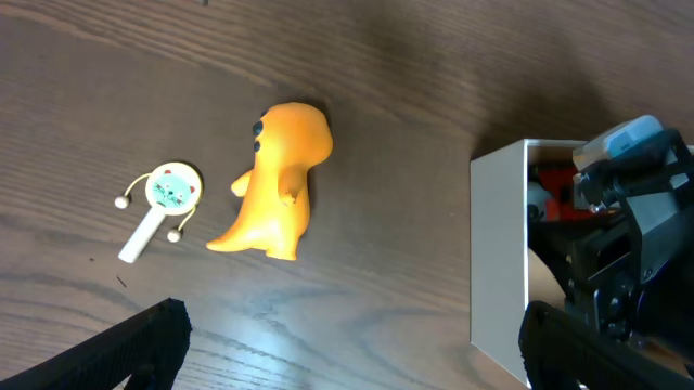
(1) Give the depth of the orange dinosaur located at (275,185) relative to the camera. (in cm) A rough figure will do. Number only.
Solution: 29
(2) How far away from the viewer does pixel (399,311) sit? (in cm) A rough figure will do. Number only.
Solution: 35
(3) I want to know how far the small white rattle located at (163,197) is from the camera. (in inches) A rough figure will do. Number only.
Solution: 13
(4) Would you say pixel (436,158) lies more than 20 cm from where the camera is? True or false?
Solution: True.
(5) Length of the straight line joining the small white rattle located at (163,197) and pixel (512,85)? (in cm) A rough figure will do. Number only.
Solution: 38
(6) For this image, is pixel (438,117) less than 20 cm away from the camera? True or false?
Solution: False.
